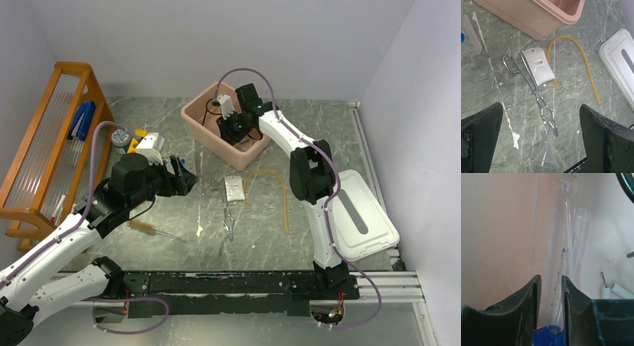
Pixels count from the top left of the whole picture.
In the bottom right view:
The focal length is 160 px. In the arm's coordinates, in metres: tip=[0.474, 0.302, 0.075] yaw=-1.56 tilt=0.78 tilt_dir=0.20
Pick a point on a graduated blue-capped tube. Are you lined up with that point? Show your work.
Graduated blue-capped tube: pixel (560, 266)
Where the gripper would land, going straight down: (561, 268)
Error right in the image: about -0.001 m
Error up in the image: about 0.002 m
Image right, in the arm's axes = (cos(yaw), sin(yaw)) = (cos(-1.56), sin(-1.56)) = (0.011, -1.000)
Image up, in the arm's axes = (-sin(yaw), cos(yaw)) = (1.000, 0.011)
Move = error right * image right + error up * image up = -0.001 * (0.011, -1.000) + 0.002 * (1.000, 0.011) = (0.002, 0.001) m
Goal = tip + move = (0.474, 0.302) + (0.002, 0.001) = (0.476, 0.303) m
Length of the move = sqrt(0.002^2 + 0.001^2) = 0.002 m
Lined up (within 0.02 m)? 0.002 < 0.02, so yes
